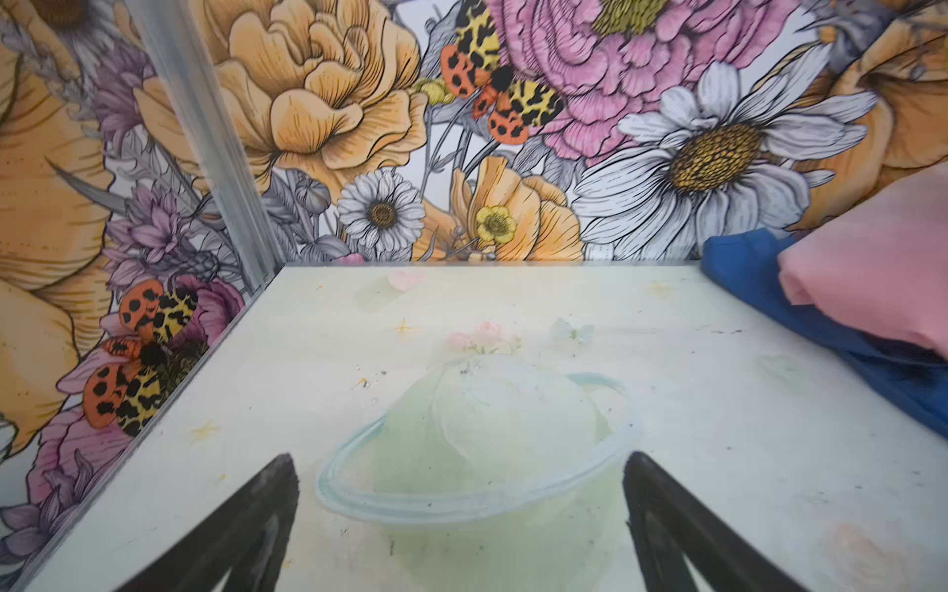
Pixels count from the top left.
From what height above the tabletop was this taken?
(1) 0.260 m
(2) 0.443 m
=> (1)
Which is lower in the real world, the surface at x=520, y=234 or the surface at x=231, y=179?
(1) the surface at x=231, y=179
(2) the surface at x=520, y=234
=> (2)
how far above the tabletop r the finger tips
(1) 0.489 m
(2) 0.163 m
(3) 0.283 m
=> (2)
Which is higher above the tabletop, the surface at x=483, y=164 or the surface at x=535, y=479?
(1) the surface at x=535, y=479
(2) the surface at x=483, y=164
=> (2)
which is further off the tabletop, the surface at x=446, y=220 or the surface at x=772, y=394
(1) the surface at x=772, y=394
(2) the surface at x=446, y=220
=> (2)
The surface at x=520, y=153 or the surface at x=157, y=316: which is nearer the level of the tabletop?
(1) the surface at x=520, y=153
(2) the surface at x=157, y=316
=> (2)
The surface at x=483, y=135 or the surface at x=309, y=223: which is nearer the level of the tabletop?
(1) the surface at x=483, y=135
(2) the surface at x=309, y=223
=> (2)
